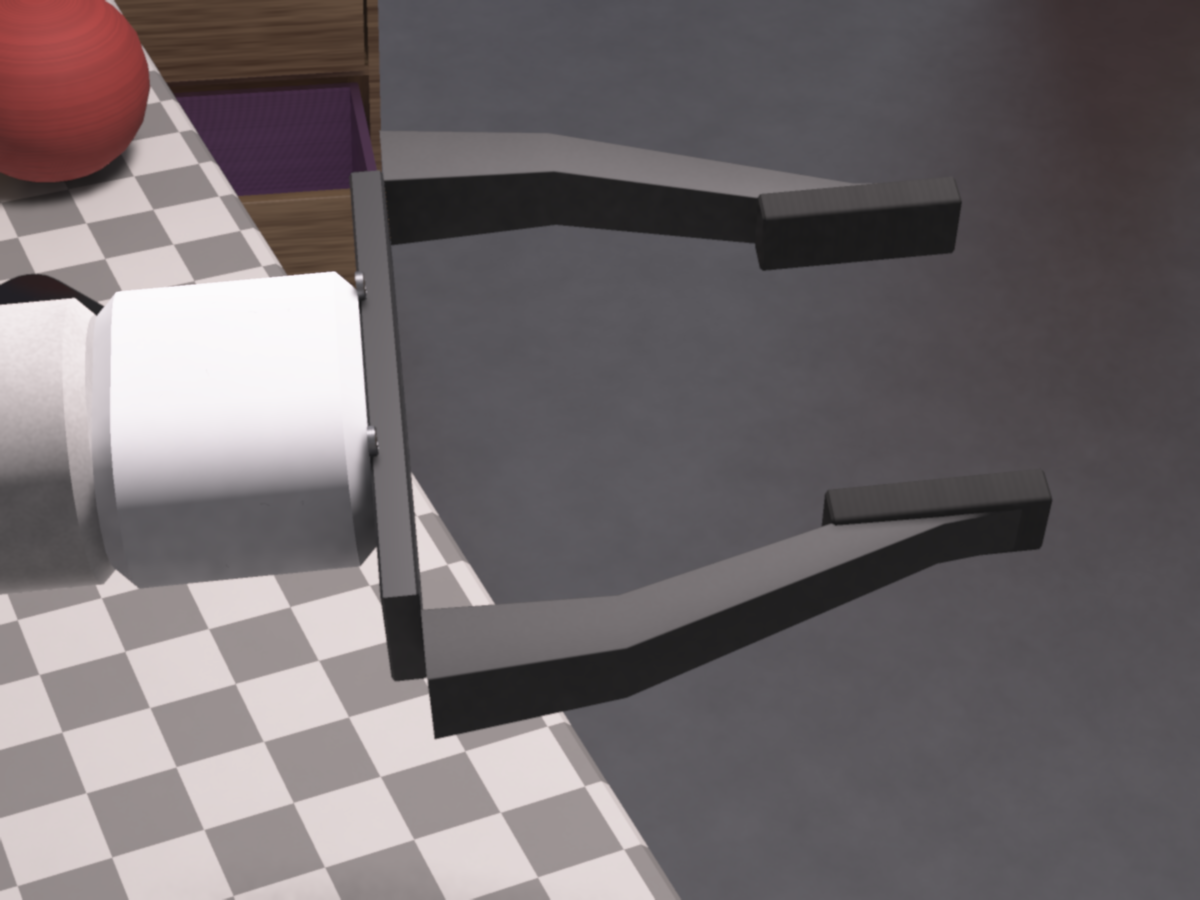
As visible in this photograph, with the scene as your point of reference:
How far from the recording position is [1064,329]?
2.276 m

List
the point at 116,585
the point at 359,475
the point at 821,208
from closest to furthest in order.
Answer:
1. the point at 359,475
2. the point at 821,208
3. the point at 116,585

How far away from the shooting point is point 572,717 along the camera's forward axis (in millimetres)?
1834

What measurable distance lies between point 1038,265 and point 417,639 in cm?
206.0

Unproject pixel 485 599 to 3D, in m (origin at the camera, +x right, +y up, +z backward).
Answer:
(-0.029, -0.038, -0.600)

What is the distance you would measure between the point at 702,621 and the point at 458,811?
0.195 metres

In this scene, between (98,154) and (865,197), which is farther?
(98,154)

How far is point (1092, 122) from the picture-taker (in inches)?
102.06

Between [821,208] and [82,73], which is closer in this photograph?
[821,208]

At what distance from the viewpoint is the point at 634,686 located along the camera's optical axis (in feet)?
1.204

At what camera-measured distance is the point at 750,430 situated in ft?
6.993

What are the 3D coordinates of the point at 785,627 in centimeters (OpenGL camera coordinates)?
(2.9, -2.8, -37.5)

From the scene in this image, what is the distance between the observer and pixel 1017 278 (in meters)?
2.343

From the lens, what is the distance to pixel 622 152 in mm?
426

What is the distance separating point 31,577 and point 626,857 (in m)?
0.194

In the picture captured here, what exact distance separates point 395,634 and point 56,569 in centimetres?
5.8

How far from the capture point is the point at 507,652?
14.04 inches

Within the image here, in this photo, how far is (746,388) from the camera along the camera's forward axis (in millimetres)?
2182

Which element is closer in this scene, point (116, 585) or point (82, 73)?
point (116, 585)

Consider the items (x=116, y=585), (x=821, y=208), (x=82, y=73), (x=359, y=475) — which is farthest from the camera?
(x=82, y=73)

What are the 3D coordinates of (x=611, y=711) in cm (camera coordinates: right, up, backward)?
(0.9, -20.4, -184.1)

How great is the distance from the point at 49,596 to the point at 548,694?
266 millimetres

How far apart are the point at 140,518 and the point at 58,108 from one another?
0.369 metres
